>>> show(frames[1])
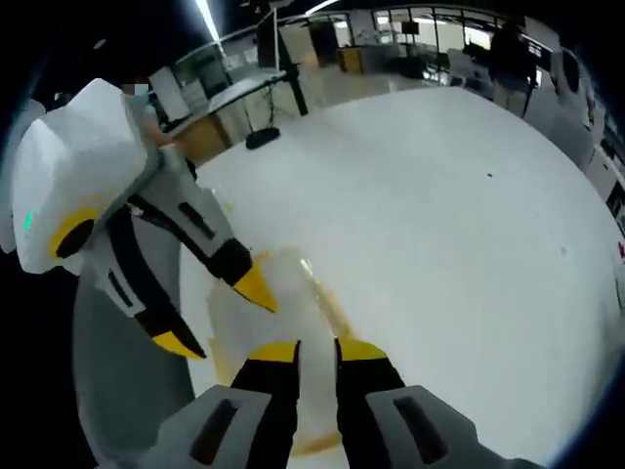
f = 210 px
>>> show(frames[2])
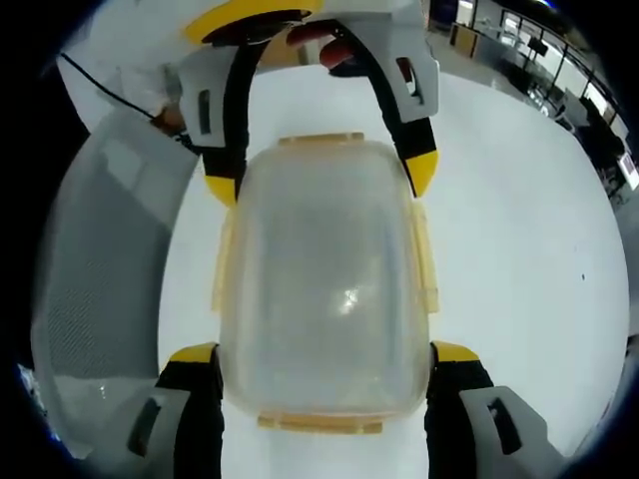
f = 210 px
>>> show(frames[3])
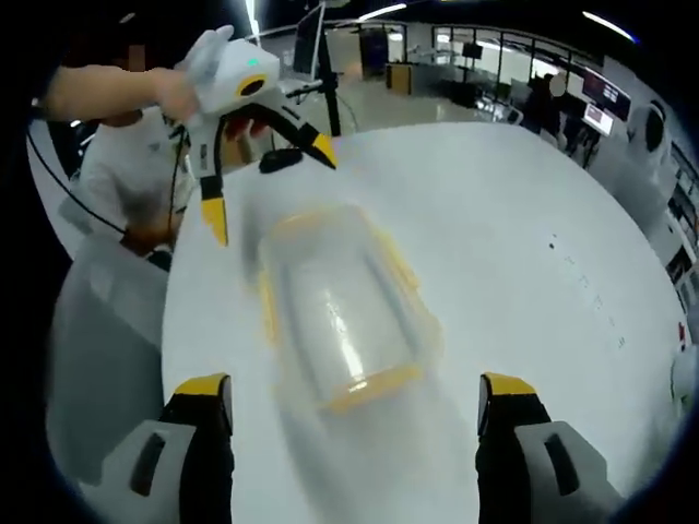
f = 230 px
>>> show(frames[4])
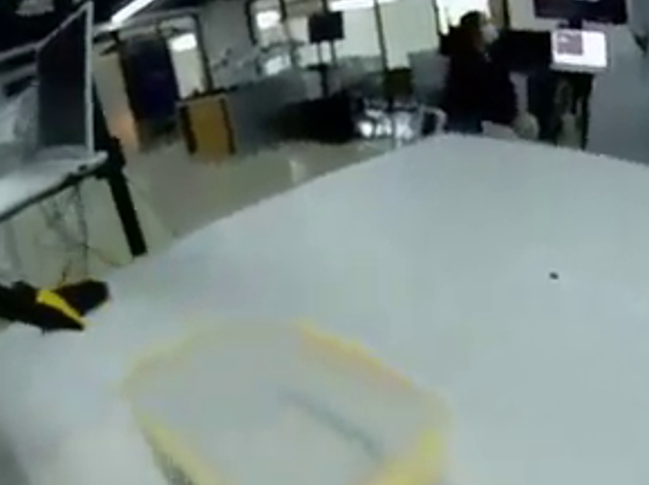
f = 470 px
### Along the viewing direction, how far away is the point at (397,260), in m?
0.525 m.

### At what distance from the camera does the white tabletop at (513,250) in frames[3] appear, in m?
0.270 m.

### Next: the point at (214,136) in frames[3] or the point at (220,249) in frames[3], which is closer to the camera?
The point at (214,136) in frames[3].

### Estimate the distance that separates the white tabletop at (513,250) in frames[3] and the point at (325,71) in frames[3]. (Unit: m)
0.708 m.

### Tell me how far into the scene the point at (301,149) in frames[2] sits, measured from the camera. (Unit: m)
0.168 m.

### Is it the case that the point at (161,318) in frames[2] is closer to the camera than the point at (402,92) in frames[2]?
No.

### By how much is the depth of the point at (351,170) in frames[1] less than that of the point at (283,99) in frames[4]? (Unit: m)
4.663 m.

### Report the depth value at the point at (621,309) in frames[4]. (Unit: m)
0.381 m.

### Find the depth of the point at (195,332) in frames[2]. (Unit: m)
0.167 m.

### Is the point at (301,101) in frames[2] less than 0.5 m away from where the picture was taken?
Yes.

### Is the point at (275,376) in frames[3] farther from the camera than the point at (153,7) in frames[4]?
No.

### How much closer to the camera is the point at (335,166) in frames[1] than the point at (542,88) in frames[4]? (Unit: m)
3.135 m.

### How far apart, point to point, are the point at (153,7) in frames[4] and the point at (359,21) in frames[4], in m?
2.368 m.

